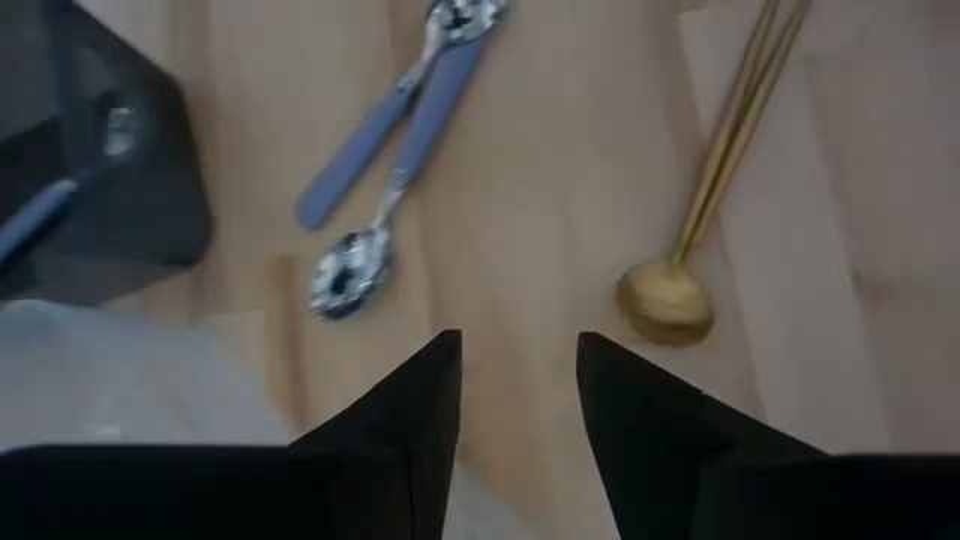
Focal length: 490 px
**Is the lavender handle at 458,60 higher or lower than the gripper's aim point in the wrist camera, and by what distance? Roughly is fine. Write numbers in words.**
seventy-four millimetres up

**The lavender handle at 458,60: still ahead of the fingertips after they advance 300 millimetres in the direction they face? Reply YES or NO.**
NO

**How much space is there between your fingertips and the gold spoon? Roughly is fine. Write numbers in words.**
one hundred ten millimetres

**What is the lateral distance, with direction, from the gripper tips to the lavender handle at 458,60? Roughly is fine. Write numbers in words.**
twenty-four millimetres left

